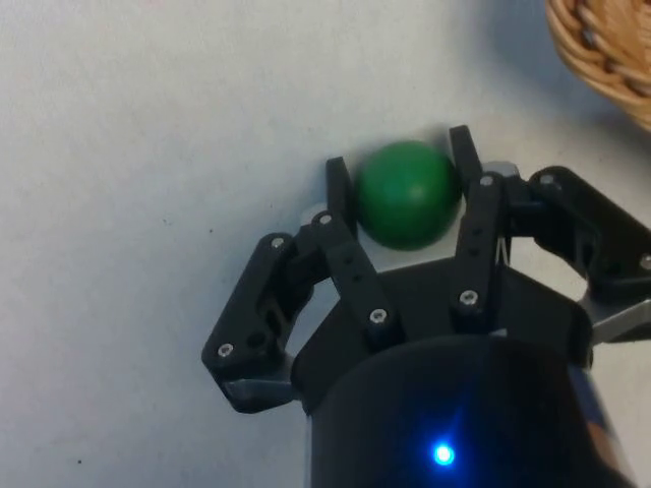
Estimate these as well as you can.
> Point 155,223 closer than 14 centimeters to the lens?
nope
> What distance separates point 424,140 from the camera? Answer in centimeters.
approx. 25.9 centimeters
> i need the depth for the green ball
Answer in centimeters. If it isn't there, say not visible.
approx. 22.7 centimeters
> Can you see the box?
nope
